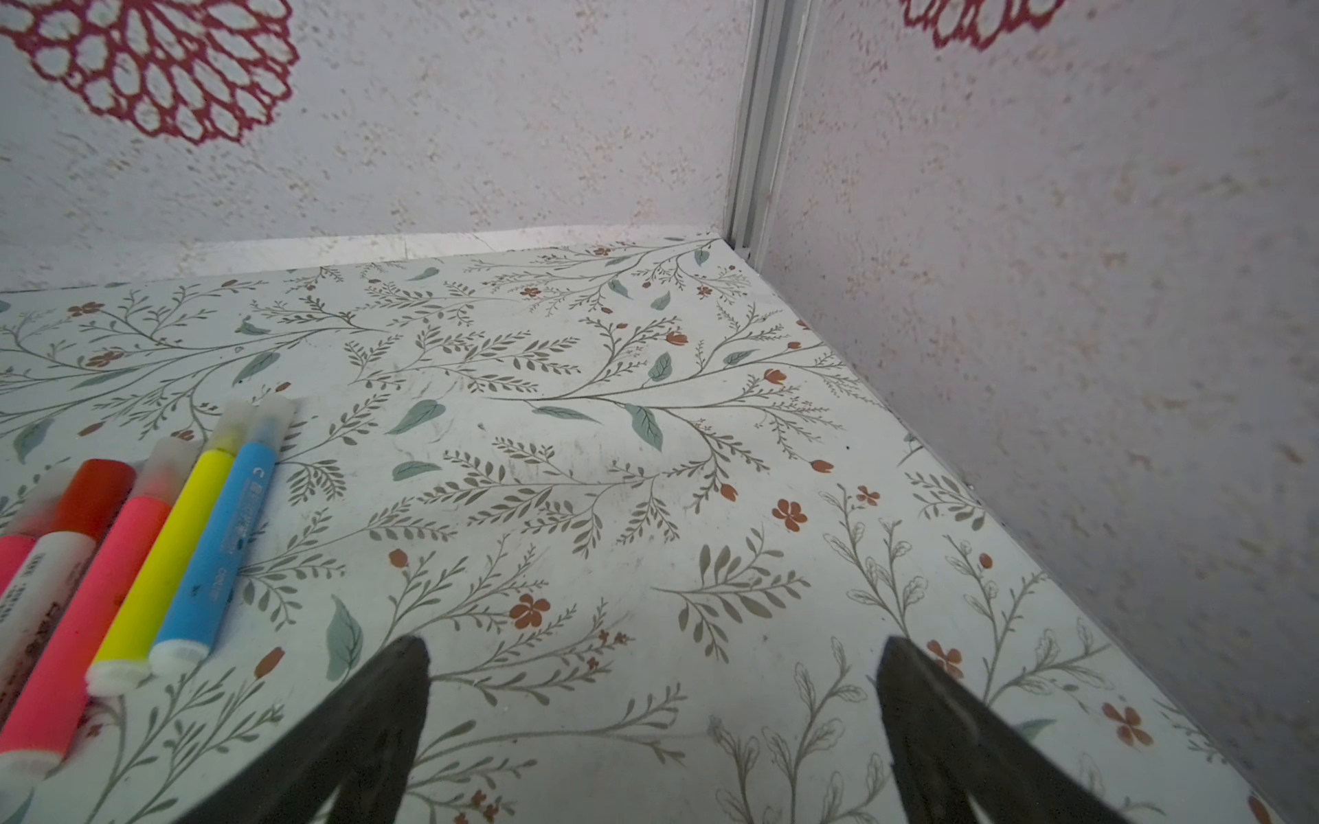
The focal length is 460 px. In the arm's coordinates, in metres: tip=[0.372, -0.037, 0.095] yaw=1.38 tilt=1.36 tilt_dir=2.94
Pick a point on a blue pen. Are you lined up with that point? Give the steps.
Blue pen: pixel (213, 550)
Spot straight below the gripper: (643, 788)
Offset right in the image ~ -0.173 m
Offset up in the image ~ 0.067 m
Image right, in the arm's axes = (cos(yaw), sin(yaw)) = (cos(1.38), sin(1.38)) = (0.190, 0.982)
Image up, in the arm's axes = (-sin(yaw), cos(yaw)) = (-0.982, 0.190)
Move = offset right * image right + offset up * image up = -0.173 * (0.190, 0.982) + 0.067 * (-0.982, 0.190) = (-0.099, -0.157) m
Goal = tip + move = (0.372, -0.037) + (-0.099, -0.157) = (0.273, -0.194) m
Length of the move = sqrt((-0.099)**2 + (-0.157)**2) = 0.186 m
Lined up (within 0.02 m)? 0.186 >= 0.02, so no
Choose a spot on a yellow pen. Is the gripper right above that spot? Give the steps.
Yellow pen: pixel (167, 557)
Spot straight below the gripper: (643, 788)
Offset right in the image ~ -0.188 m
Offset up in the image ~ 0.065 m
Image right, in the arm's axes = (cos(yaw), sin(yaw)) = (cos(1.38), sin(1.38)) = (0.190, 0.982)
Image up, in the arm's axes = (-sin(yaw), cos(yaw)) = (-0.982, 0.190)
Move = offset right * image right + offset up * image up = -0.188 * (0.190, 0.982) + 0.065 * (-0.982, 0.190) = (-0.100, -0.172) m
Goal = tip + move = (0.372, -0.037) + (-0.100, -0.172) = (0.272, -0.209) m
Length of the move = sqrt((-0.100)**2 + (-0.172)**2) = 0.199 m
Lined up (within 0.02 m)? 0.199 >= 0.02, so no
